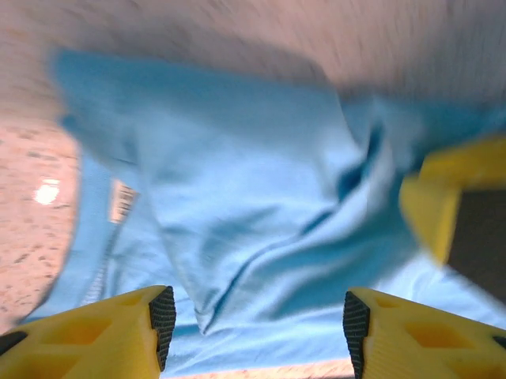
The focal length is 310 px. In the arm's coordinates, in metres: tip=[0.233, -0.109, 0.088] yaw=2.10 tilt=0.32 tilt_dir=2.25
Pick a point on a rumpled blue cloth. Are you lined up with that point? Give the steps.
Rumpled blue cloth: pixel (237, 181)
Going straight down, the gripper lands at: (219, 214)
Offset right in the picture ≈ 0.008 m
Offset up in the picture ≈ 0.017 m
Picture right, in the arm's axes = (cos(yaw), sin(yaw)) = (cos(2.10), sin(2.10)) = (-0.505, 0.863)
Picture up, in the arm's axes = (-sin(yaw), cos(yaw)) = (-0.863, -0.505)
Move = offset right · picture right + offset up · picture up = 0.008 · (-0.505, 0.863) + 0.017 · (-0.863, -0.505) = (-0.019, -0.002) m
New position = tip + move = (0.233, -0.109) + (-0.019, -0.002) = (0.214, -0.111) m
Distance to move = √((-0.019)² + (-0.002)²) = 0.019 m
Lined up (within 0.02 m)? 0.019 < 0.02, so yes
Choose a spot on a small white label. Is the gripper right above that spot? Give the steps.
Small white label: pixel (122, 201)
Going straight down, the gripper lands at: (219, 214)
Offset right in the picture ≈ -0.044 m
Offset up in the picture ≈ 0.002 m
Picture right, in the arm's axes = (cos(yaw), sin(yaw)) = (cos(2.10), sin(2.10)) = (-0.505, 0.863)
Picture up, in the arm's axes = (-sin(yaw), cos(yaw)) = (-0.863, -0.505)
Move = offset right · picture right + offset up · picture up = -0.044 · (-0.505, 0.863) + 0.002 · (-0.863, -0.505) = (0.020, -0.039) m
New position = tip + move = (0.233, -0.109) + (0.020, -0.039) = (0.253, -0.148) m
Distance to move = √(0.020² + (-0.039)²) = 0.044 m
Lined up (within 0.02 m)? 0.044 ≥ 0.02, so no
